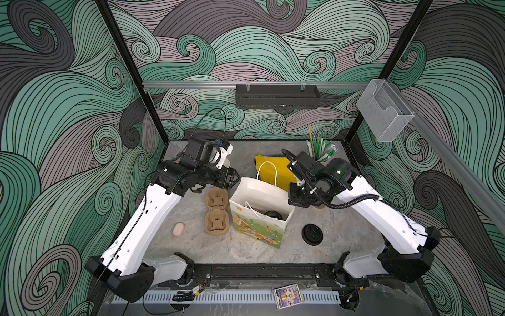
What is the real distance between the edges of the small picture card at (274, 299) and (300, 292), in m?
0.097
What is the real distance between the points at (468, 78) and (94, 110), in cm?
125.3
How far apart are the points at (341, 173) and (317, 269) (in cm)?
51.5
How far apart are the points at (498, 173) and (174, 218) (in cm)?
112.8
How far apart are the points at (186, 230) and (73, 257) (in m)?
0.376
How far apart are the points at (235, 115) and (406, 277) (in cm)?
97.9
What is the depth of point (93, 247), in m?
0.695
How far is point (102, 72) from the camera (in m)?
0.738
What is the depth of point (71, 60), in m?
0.608
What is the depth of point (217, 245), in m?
0.829
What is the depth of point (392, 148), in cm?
90.1
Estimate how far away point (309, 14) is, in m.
0.761
